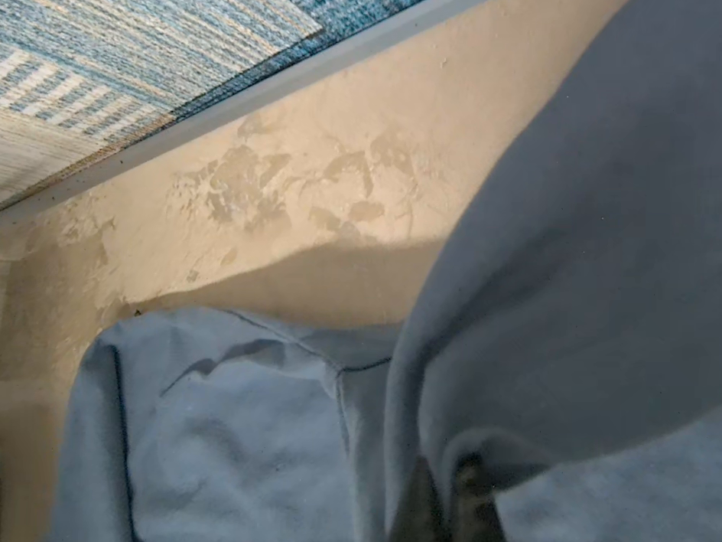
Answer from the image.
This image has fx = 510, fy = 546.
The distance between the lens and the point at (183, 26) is 26.5 cm.
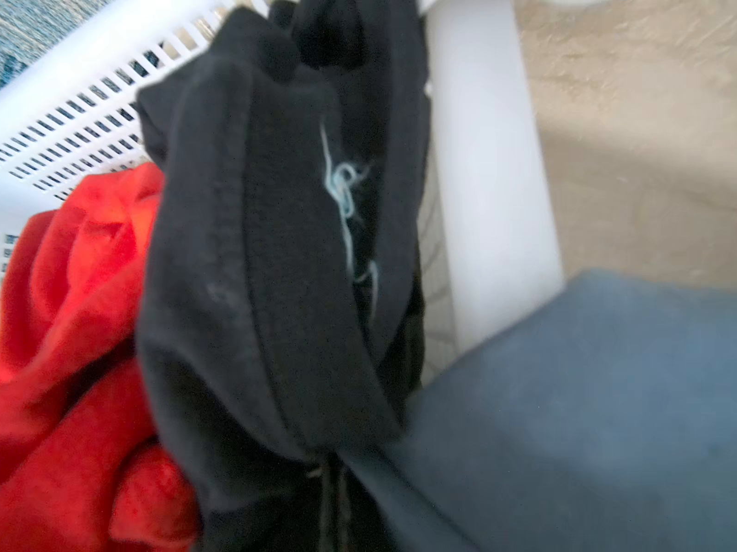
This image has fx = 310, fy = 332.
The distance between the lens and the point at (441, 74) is 6.5 cm.
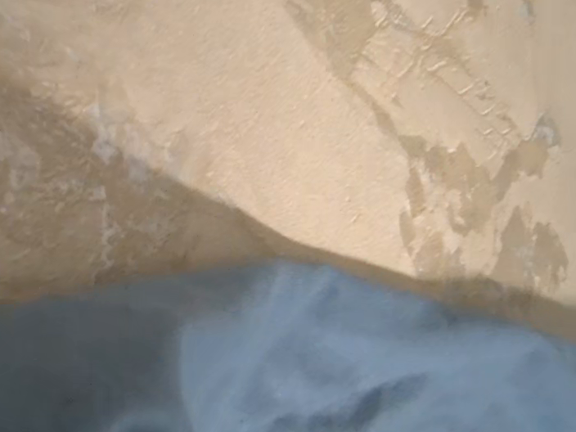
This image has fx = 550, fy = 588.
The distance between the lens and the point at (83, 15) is 12.4 cm.
